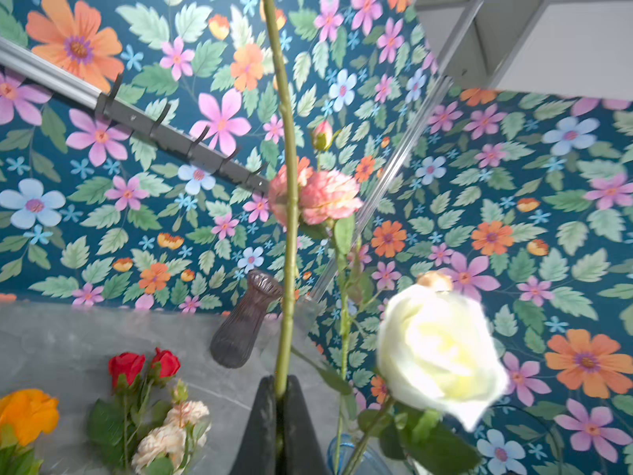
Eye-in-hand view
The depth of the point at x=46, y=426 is 11.6 in.
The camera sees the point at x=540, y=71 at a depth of 33.1 in.
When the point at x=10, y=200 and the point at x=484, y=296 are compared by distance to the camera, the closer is the point at x=10, y=200.
